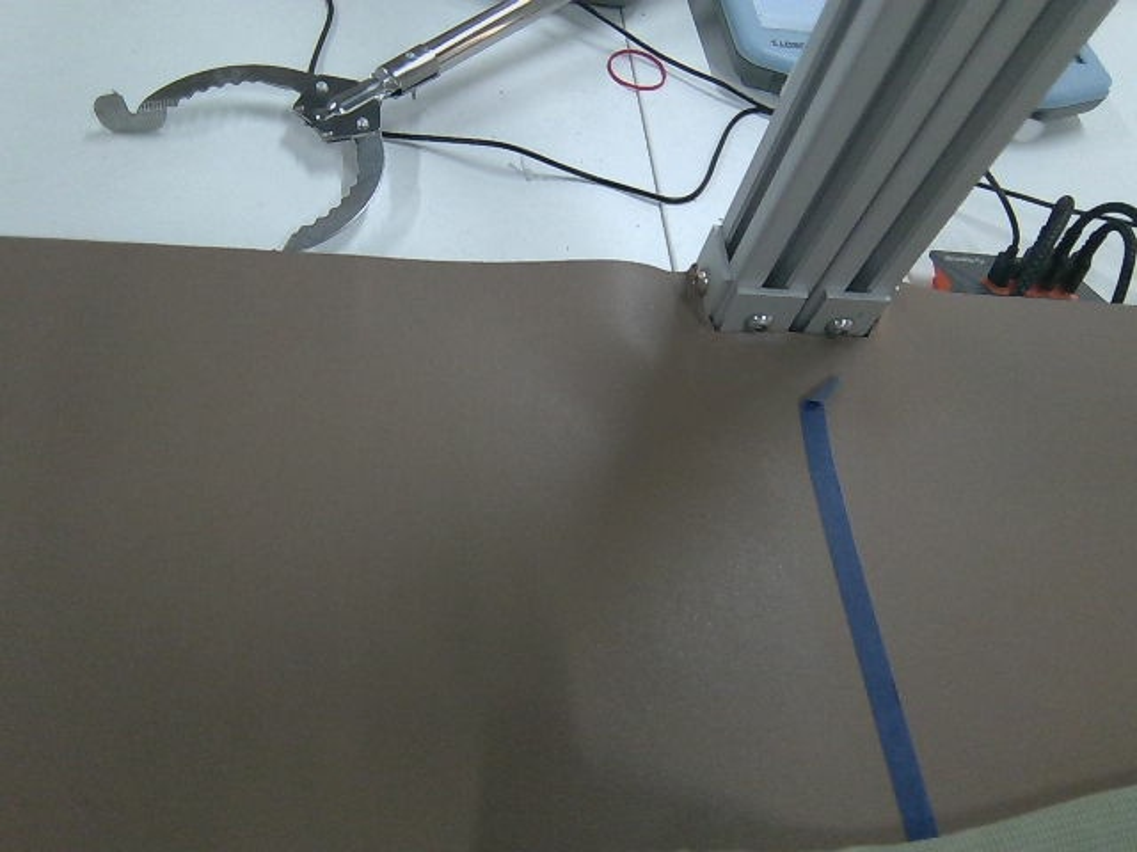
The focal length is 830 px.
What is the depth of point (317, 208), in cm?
45.6
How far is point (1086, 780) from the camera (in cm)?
24.6
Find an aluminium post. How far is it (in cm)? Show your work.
Location: (853, 176)
Opposite edges: (792, 73), (964, 200)
Size in the image = sqrt((964 - 792)^2 + (200 - 73)^2) = 214 px
True size: about 6.9 cm
Depth = focal length * true size / size in the image = 830 * 6.9 / 214 = 26.8 cm
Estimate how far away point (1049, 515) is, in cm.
29.7
